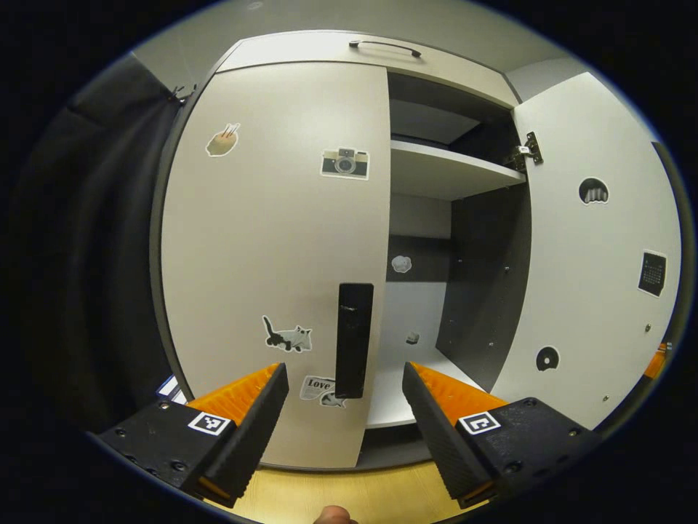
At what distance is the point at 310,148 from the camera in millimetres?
190

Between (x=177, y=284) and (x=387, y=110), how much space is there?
295mm

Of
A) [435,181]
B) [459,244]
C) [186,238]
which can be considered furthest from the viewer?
[459,244]

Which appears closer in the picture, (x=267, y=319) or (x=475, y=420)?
(x=475, y=420)

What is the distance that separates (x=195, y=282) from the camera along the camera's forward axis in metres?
0.187

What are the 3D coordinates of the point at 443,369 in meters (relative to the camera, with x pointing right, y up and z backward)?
(0.205, -0.260, -0.421)

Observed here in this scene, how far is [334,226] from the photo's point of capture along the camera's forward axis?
19.9 cm

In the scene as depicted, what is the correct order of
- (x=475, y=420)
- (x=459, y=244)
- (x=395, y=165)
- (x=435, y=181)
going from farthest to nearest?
(x=459, y=244)
(x=435, y=181)
(x=395, y=165)
(x=475, y=420)

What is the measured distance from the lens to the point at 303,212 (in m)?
0.195

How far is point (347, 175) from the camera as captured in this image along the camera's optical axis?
0.642ft

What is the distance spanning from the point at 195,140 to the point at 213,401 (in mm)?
257

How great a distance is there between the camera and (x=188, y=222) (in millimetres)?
180

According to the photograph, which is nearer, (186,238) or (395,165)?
(186,238)

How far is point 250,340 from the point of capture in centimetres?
20.1

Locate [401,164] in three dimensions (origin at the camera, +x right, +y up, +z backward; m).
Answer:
(0.073, 0.151, -0.288)

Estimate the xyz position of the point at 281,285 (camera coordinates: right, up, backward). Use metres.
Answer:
(-0.060, -0.024, -0.199)

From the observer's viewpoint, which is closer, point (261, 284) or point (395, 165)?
point (261, 284)

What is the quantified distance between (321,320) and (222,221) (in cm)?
13.9

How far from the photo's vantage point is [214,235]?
7.32 inches

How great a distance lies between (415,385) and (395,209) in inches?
17.07

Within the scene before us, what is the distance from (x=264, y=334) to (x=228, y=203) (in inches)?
5.64

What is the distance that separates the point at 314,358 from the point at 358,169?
209 mm

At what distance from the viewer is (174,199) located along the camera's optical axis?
174mm
